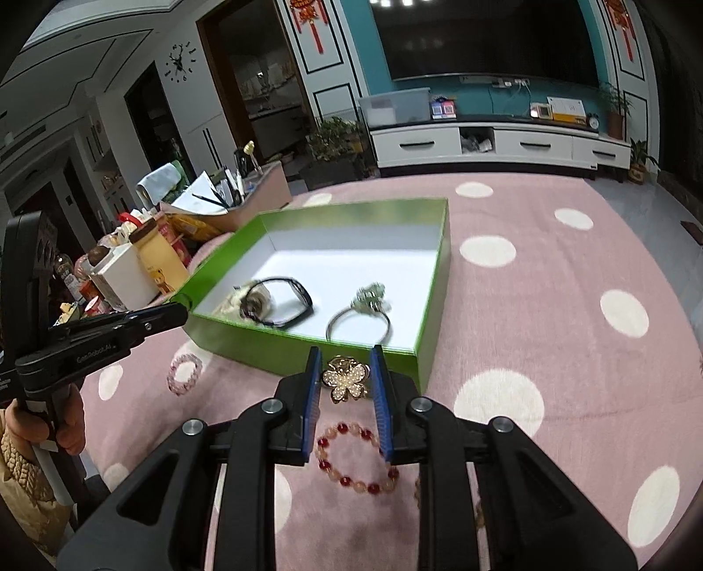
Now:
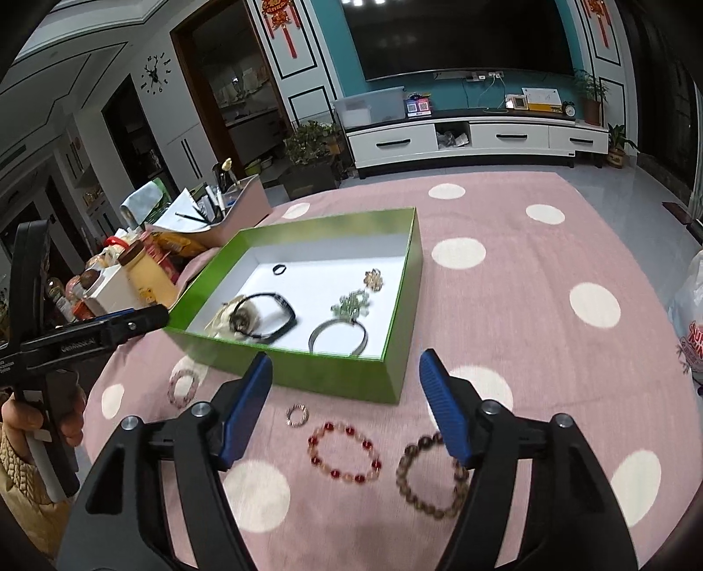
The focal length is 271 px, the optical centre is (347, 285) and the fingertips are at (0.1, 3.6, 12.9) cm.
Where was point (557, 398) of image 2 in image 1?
[589, 407]
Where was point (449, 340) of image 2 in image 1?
[478, 339]
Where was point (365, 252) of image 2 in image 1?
[391, 243]
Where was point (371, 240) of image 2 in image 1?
[398, 230]
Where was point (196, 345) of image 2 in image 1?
[203, 328]
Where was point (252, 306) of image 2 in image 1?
[266, 291]
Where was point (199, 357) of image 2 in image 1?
[204, 342]
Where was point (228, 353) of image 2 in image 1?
[237, 339]
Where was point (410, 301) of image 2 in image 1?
[441, 295]
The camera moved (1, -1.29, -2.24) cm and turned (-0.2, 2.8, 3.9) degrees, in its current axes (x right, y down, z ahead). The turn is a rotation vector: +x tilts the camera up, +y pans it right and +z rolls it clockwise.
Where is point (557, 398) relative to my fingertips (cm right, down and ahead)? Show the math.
Same point in image 1: (589, 407)
Lens distortion: too large to triangulate
Depth ≈ 15.8 cm
Right of the camera ≈ 17.2 cm
Down from the camera ≈ 9.3 cm
From the fingertips = (right, down, depth) - fingertips = (17.2, 9.3, 15.8) - (0.1, 3.6, 12.9) = (17.1, 5.7, 2.9) cm
Between the fingers? no
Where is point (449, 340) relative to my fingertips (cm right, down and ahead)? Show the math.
Same point in image 1: (478, 339)
Lens distortion: too large to triangulate
Depth ≈ 24.1 cm
Right of the camera ≈ 9.6 cm
Down from the camera ≈ 5.2 cm
From the fingertips = (right, down, depth) - fingertips = (9.6, 5.2, 24.1) - (0.1, 3.6, 12.9) = (9.5, 1.6, 11.2) cm
Between the fingers? no
